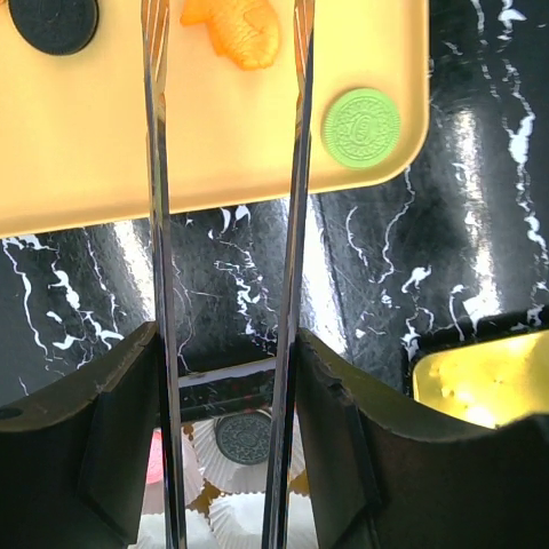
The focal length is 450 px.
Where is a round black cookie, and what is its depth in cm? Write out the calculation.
Position in the image: (57, 28)
Opposite edges: (16, 27), (96, 27)
Size in the image = 96 - 16 = 80 px
Physical size ~ 4.3 cm
Distance from the camera = focal length * physical size / size in the image = 450 * 4.3 / 80 = 24.2 cm
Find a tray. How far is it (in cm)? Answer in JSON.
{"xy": [53, 154], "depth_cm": 26.9}
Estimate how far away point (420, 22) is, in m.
0.24
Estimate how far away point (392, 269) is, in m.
0.29
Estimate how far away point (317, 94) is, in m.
0.26
